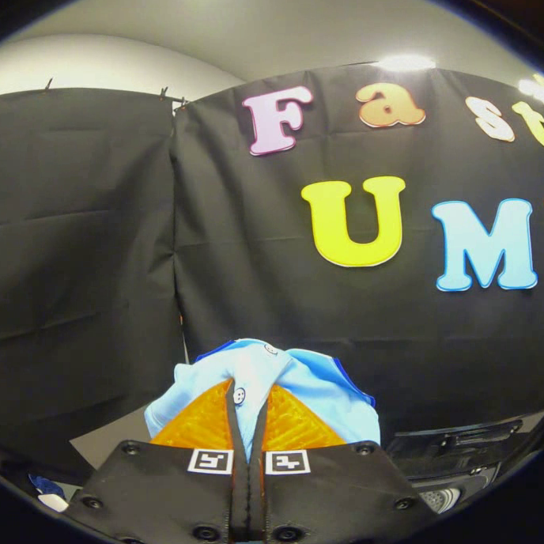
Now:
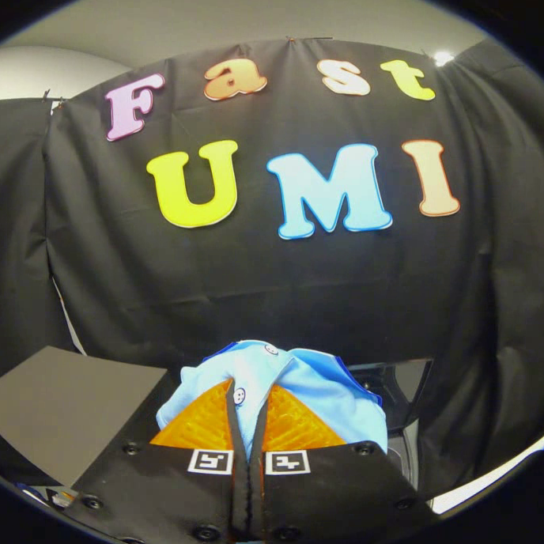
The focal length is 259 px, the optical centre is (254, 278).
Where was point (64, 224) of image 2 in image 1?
[199, 241]
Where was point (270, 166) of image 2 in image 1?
[435, 211]
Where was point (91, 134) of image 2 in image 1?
[230, 144]
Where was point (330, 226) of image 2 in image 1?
[485, 282]
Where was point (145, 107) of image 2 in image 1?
[294, 123]
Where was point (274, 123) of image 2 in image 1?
[438, 164]
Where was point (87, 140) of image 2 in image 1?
[226, 150]
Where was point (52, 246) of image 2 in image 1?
[180, 262]
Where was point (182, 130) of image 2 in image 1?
[338, 156]
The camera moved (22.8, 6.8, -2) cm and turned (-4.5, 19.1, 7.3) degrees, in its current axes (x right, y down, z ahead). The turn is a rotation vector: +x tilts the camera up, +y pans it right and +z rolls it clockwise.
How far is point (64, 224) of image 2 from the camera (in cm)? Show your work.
Same point in image 1: (199, 241)
Lens distortion: too large to triangulate
Estimated depth ≈ 76.7 cm
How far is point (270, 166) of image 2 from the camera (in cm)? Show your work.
Same point in image 1: (435, 211)
Lens distortion: too large to triangulate
Estimated depth ≈ 74.3 cm
